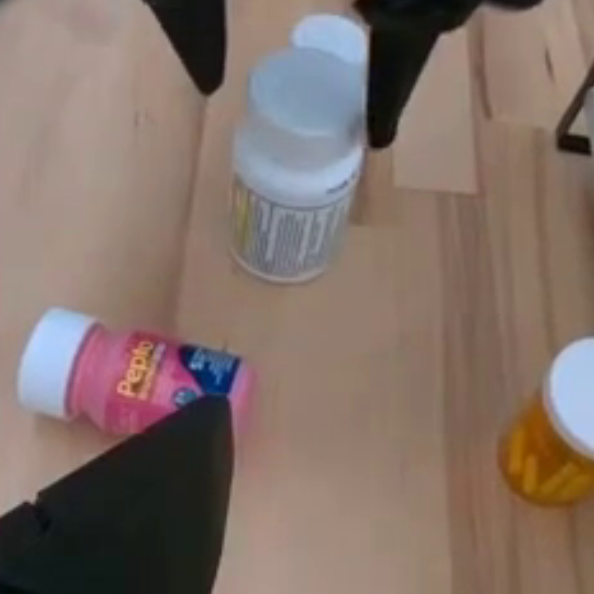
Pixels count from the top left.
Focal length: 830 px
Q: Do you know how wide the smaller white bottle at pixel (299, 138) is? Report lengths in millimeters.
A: 46
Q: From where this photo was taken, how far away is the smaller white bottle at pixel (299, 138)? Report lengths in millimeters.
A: 285
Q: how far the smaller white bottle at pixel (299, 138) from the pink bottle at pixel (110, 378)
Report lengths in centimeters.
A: 10.4
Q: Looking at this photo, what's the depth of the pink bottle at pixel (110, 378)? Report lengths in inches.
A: 11.1
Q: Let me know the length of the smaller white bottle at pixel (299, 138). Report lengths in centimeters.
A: 10.7
